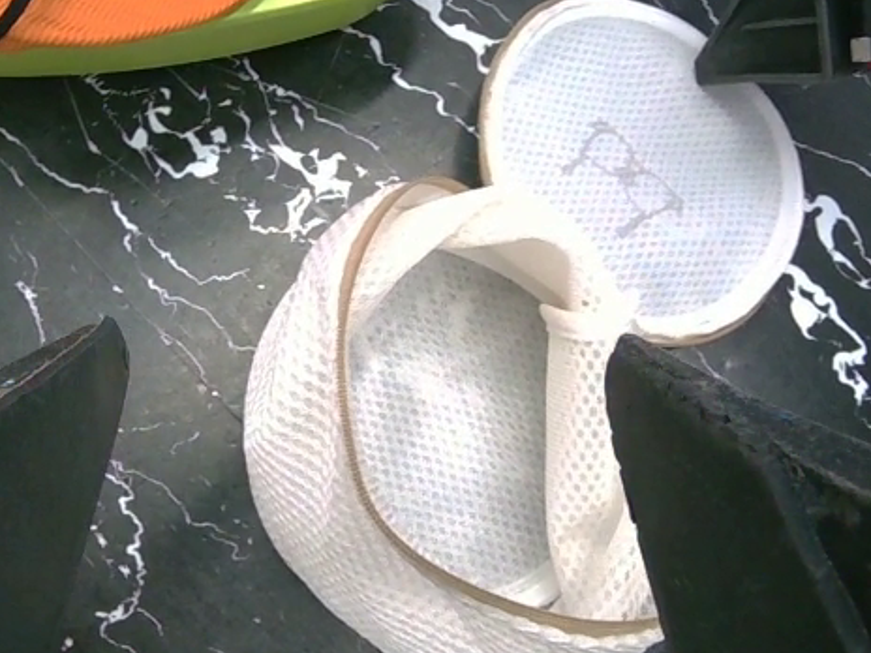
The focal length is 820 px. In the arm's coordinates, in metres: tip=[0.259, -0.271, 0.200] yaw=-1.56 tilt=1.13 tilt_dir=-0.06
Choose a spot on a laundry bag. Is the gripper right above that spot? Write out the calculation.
Laundry bag: pixel (434, 468)
Going straight down, the gripper lands at: (322, 392)
Gap right in the picture ≈ 0.053 m
Gap up in the picture ≈ -0.022 m
Picture right, in the arm's axes = (cos(yaw), sin(yaw)) = (cos(-1.56), sin(-1.56)) = (0.011, -1.000)
Picture up, in the arm's axes = (-sin(yaw), cos(yaw)) = (1.000, 0.011)
Move = gap right × picture right + gap up × picture up = 0.053 × (0.011, -1.000) + (-0.022) × (1.000, 0.011) = (-0.021, -0.053) m
Goal = tip + move = (0.259, -0.271) + (-0.021, -0.053) = (0.238, -0.324) m
Length of the move = √((-0.021)² + (-0.053)²) = 0.057 m
Lined up (within 0.02 m)? 0.057 ≥ 0.02, so no
